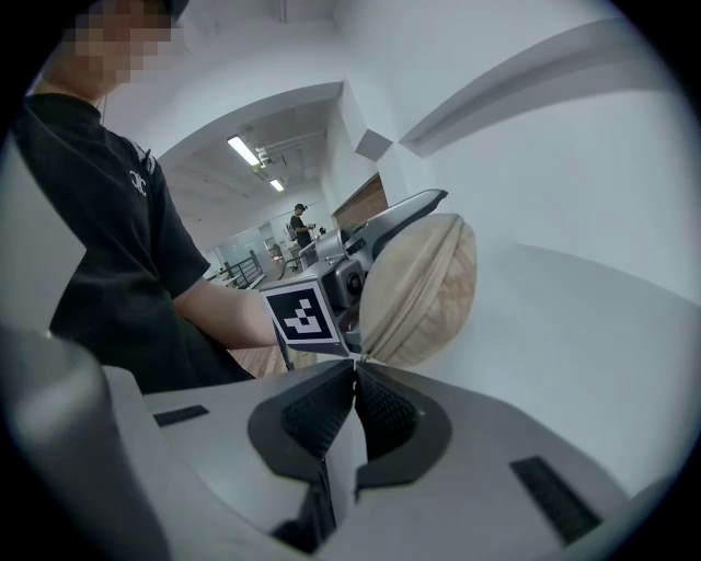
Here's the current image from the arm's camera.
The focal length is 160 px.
> How far apart are the spot at (441, 358) and the spot at (502, 212) in real space, point to point?
811 millimeters
> Distance of the spot at (261, 224) relative to the spot at (365, 145)?
4717 millimeters
> Camera-to-spot at (502, 212) range?
624 millimeters
> Which object lies further away from the lens, the spot at (462, 338) or the spot at (487, 290)?
the spot at (487, 290)
> Of the spot at (365, 145) and the spot at (441, 358), which is a longer way from the camera?
the spot at (365, 145)
> If I'm looking through this camera, how far away is the spot at (261, 224)?
4636 millimeters
